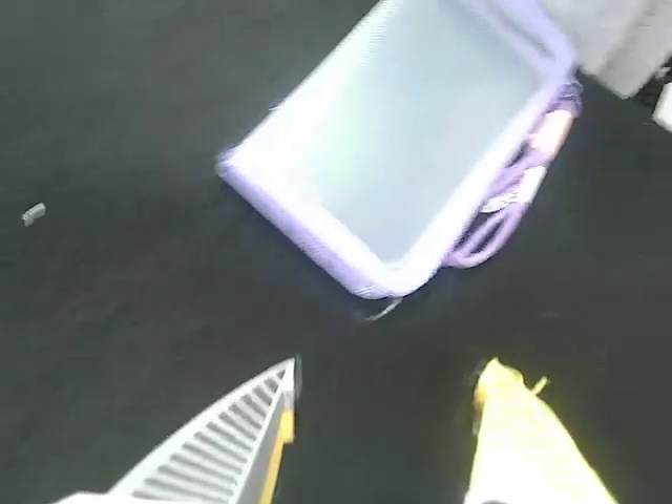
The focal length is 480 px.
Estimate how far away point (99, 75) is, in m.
0.25
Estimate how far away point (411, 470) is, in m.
0.26
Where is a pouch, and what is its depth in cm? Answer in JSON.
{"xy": [411, 137], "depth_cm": 27.8}
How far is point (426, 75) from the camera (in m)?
0.28
